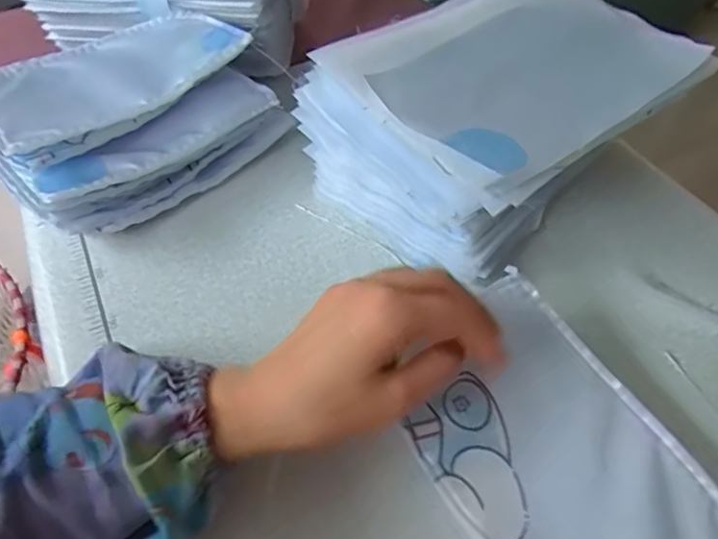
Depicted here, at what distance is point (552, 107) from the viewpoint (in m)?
0.38

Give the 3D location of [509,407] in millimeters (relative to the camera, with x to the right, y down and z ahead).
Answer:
(89, 82, 351)

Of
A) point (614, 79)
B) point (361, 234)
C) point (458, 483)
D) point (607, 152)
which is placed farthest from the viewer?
point (607, 152)

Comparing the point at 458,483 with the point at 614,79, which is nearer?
the point at 458,483

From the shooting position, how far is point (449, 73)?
38.9 centimetres

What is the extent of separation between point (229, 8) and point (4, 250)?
0.90 meters

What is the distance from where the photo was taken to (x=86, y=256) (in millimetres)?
430

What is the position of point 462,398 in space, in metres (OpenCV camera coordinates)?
(0.061, 0.077, 0.348)

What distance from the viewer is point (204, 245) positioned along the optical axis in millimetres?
447

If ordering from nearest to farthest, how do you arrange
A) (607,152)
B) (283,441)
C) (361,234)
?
(283,441)
(361,234)
(607,152)

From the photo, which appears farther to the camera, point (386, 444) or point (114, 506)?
point (386, 444)

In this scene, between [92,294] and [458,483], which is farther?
[92,294]

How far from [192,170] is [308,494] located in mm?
283

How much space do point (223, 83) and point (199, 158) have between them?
0.07 metres

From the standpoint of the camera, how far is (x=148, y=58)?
1.618 feet

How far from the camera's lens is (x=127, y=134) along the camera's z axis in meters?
0.44

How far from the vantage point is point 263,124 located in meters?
0.51

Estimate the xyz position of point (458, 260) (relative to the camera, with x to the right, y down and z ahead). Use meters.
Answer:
(0.070, -0.006, 0.414)

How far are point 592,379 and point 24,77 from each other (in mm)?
476

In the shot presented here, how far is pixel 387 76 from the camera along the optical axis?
0.38 m

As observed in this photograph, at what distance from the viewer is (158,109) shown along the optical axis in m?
0.43

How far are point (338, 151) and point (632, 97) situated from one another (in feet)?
0.66
